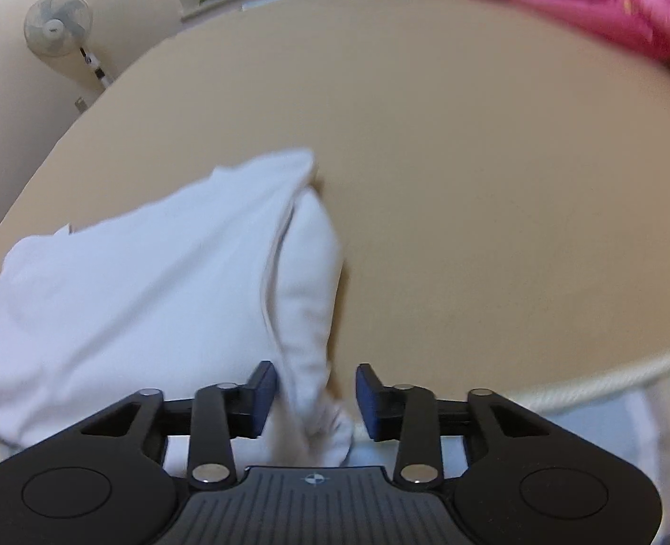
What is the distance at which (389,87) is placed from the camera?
1.422ft

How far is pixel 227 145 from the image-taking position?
424 millimetres

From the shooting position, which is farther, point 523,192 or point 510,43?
point 510,43

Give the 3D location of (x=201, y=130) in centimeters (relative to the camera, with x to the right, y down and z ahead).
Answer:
(-19.7, -21.4, 47.9)

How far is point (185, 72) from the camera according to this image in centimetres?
75.8

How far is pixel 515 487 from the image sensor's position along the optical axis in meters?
0.052

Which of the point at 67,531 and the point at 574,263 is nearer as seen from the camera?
the point at 67,531

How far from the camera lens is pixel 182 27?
1.755 meters

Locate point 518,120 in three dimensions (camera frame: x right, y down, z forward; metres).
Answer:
(0.209, -0.175, 0.343)

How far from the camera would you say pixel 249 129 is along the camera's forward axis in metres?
0.438

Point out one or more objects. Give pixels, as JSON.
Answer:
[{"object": "garment", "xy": [139, 281]}, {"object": "standing fan", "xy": [57, 22]}]

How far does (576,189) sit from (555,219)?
0.174ft

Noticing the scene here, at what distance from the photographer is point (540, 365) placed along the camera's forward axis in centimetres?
19.1

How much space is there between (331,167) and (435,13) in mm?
654

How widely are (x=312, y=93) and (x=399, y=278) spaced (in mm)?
344

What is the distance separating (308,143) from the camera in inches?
15.04

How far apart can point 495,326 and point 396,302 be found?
69 millimetres

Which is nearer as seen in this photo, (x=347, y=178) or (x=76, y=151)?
(x=347, y=178)
